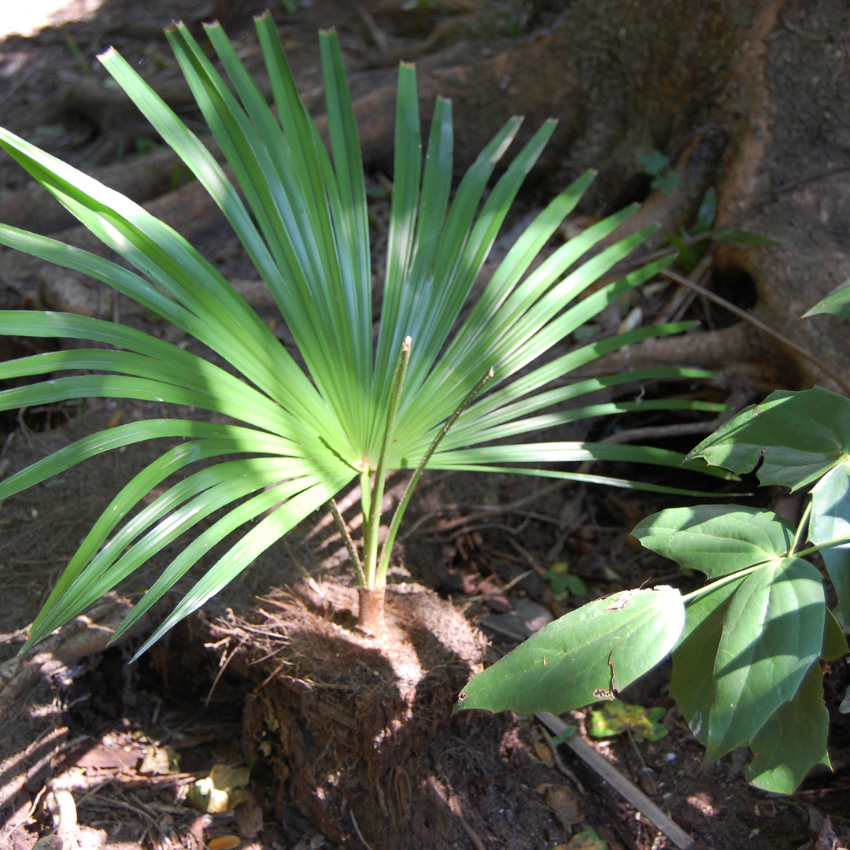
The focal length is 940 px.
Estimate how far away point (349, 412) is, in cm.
56.5
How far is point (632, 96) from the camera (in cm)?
93.6
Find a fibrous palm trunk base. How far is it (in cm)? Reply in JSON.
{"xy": [360, 710], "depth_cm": 56.2}
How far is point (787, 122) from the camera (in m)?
0.850
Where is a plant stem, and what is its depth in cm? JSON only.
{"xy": [381, 472], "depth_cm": 51.7}
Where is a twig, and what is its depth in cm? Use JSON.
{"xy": [763, 327], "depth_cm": 74.5}
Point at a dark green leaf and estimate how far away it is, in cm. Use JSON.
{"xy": [582, 655], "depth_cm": 42.7}
